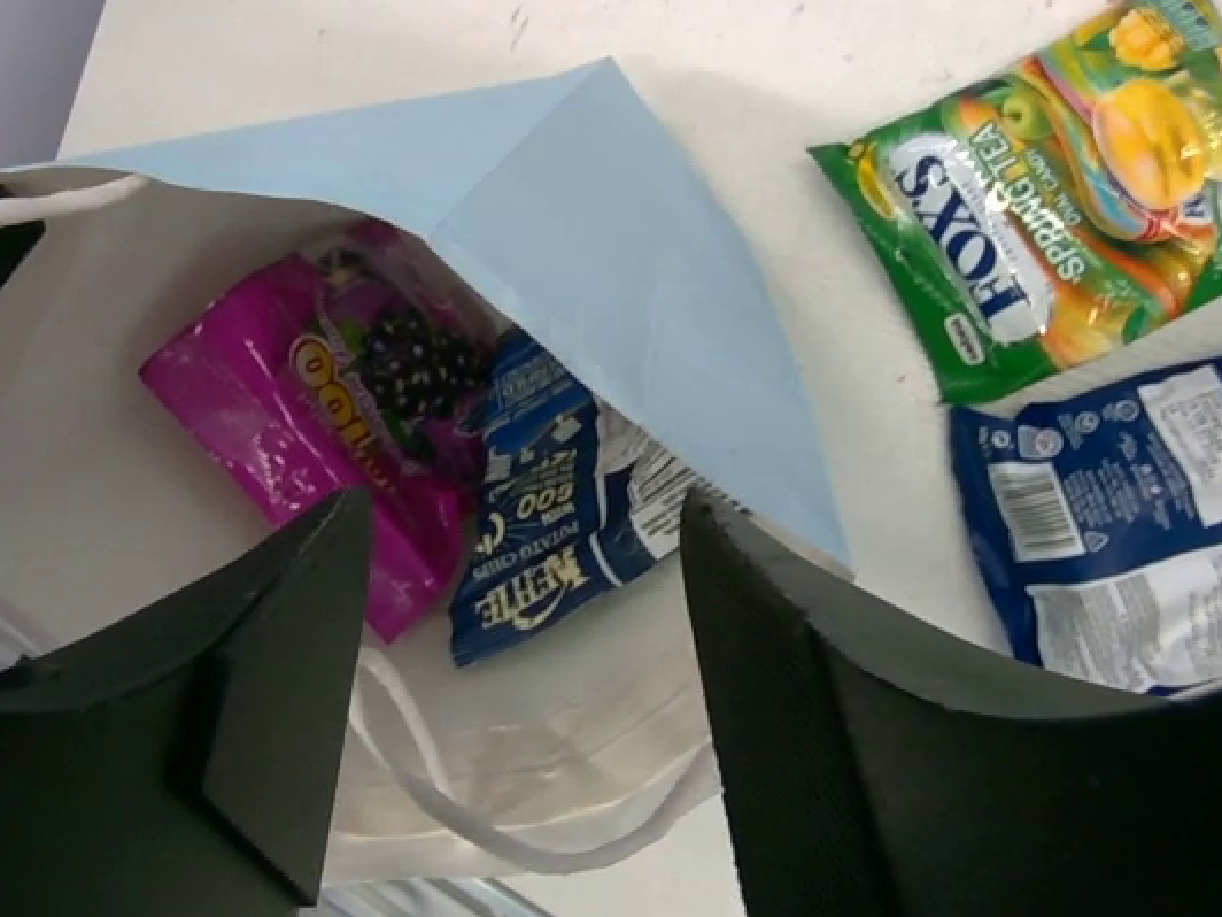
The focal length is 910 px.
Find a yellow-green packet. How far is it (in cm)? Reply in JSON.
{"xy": [1050, 191], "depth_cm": 35.5}
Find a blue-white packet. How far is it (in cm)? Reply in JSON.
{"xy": [557, 504], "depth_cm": 31.1}
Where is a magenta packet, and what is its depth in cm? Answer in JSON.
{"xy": [327, 401], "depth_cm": 33.1}
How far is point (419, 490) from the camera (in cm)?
34.3
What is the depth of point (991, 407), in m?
0.382
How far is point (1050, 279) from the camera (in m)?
0.357
